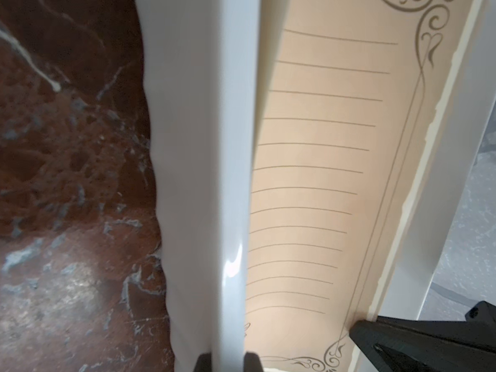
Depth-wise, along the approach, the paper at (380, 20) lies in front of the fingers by 100 mm.
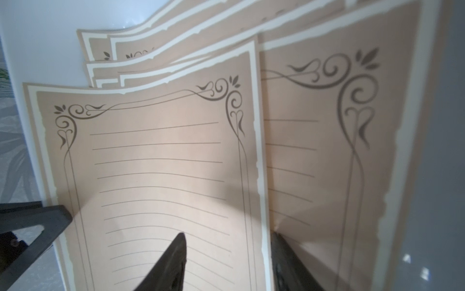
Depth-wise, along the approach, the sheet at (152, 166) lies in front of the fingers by 51 mm.
